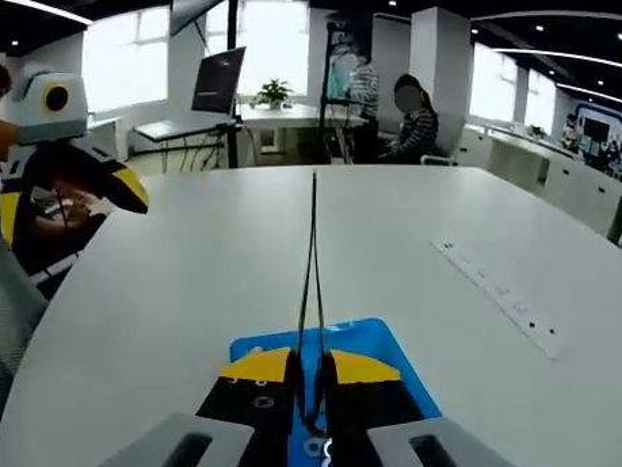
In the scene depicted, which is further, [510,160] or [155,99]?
[155,99]

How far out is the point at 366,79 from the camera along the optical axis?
2007 mm

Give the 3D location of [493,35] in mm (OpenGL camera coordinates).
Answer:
(3349, 3572, -3470)

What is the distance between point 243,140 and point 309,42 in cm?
227.7

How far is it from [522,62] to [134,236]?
6.95 metres

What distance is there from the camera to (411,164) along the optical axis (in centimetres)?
198.4

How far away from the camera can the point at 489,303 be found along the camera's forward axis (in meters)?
0.30

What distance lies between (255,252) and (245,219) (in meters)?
0.11

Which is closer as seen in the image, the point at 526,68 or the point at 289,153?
the point at 289,153

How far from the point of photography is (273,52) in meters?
3.67

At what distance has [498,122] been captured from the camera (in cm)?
449.3

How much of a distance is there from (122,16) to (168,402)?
5.29m

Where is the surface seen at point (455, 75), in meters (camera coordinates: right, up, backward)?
(2.158, 2.335, -3.376)

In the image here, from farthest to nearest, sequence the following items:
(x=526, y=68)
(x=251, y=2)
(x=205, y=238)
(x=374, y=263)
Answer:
(x=526, y=68) → (x=251, y=2) → (x=205, y=238) → (x=374, y=263)

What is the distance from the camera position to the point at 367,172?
0.78 meters

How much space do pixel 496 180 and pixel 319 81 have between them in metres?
3.88

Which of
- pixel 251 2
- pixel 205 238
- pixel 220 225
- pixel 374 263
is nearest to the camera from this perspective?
pixel 374 263

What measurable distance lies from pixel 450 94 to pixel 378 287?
430.0 centimetres

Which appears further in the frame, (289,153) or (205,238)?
(289,153)

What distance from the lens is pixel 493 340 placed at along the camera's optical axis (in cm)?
25.1

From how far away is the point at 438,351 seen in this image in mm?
247

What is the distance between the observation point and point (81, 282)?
0.967ft

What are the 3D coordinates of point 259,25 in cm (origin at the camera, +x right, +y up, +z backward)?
(-78.6, 312.5, -341.8)
